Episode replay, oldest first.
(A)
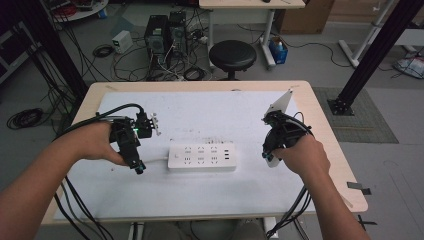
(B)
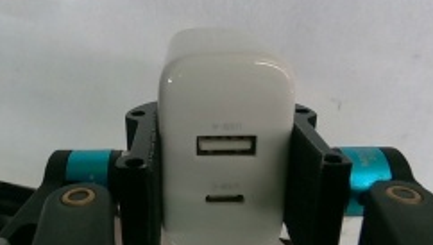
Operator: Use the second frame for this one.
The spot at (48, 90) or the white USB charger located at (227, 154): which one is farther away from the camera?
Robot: spot at (48, 90)
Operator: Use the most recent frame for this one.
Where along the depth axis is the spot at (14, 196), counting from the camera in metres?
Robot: 0.529
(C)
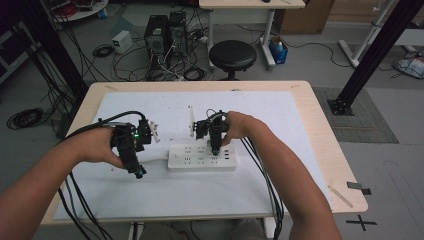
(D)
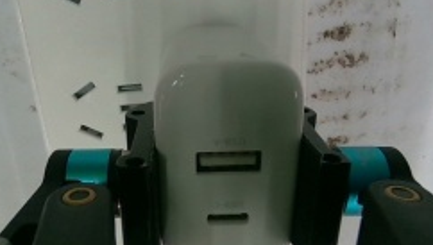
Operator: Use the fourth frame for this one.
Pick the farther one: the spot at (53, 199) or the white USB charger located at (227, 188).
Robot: white USB charger located at (227, 188)
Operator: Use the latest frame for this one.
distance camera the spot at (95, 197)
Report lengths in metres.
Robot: 0.071
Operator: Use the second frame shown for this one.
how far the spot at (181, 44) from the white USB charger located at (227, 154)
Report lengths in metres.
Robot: 0.031
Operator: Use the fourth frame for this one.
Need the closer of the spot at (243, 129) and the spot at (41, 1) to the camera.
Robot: spot at (243, 129)
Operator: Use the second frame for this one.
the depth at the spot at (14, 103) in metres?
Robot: 0.235
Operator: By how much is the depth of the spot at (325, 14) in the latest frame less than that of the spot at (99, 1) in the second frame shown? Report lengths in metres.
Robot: 0.074
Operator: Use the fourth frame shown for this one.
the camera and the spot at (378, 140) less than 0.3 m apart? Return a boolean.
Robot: True
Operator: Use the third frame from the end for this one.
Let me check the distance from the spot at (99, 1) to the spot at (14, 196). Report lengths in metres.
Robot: 0.416
